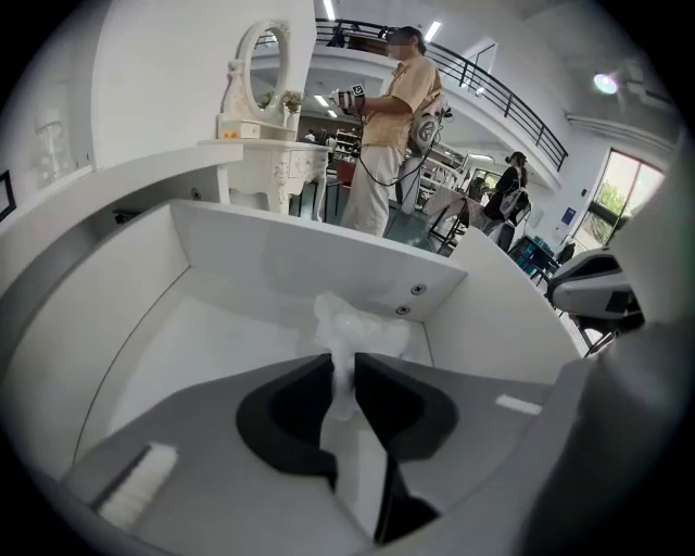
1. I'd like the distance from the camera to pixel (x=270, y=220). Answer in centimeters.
Roughly 11.3 cm from the viewpoint.
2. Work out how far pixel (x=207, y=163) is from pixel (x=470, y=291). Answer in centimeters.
Straight line: 23.1 cm.
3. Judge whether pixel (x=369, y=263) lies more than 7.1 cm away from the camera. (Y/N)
Y
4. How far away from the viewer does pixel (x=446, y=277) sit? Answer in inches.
Pixel (x=446, y=277) sits about 5.2 in away.
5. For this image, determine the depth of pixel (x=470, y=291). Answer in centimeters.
I'd say 12.1 cm.
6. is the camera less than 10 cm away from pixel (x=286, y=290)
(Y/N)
N
